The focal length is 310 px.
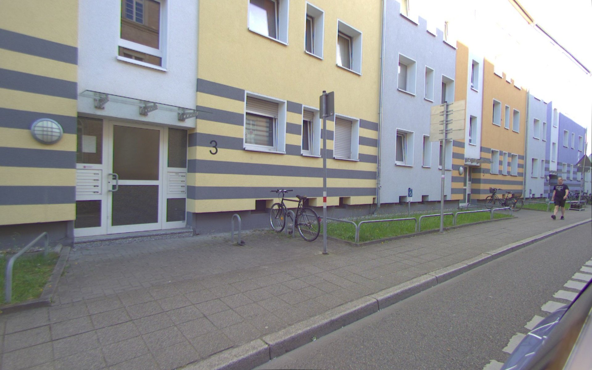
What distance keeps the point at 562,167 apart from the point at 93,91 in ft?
107

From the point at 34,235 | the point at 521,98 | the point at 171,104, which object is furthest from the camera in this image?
the point at 521,98

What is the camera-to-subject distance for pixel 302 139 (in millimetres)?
8509

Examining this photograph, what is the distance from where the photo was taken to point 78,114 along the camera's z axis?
5518mm

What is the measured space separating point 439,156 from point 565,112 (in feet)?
66.4

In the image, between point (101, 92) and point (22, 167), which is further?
point (101, 92)

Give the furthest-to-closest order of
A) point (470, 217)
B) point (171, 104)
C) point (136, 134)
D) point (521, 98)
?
point (521, 98)
point (470, 217)
point (136, 134)
point (171, 104)

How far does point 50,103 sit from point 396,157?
11487 millimetres

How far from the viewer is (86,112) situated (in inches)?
210

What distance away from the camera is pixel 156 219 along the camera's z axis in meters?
6.41

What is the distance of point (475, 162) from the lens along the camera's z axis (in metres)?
16.1

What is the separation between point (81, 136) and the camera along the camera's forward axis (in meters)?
5.53

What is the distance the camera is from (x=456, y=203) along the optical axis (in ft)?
49.5

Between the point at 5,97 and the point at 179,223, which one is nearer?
the point at 5,97

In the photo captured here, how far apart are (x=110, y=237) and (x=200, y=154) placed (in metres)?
2.29

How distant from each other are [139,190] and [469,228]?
8.95 metres

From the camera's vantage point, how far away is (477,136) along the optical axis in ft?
53.3

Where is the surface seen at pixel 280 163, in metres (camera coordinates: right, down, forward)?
(-0.30, -0.44, 8.00)

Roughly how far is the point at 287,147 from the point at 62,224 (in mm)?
5058

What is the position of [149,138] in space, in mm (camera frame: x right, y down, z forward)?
(-3656, -1054, 7821)

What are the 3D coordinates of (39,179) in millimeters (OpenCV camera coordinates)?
(-3993, -23, 4833)

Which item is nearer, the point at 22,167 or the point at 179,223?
the point at 22,167

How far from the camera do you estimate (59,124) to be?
16.1 ft
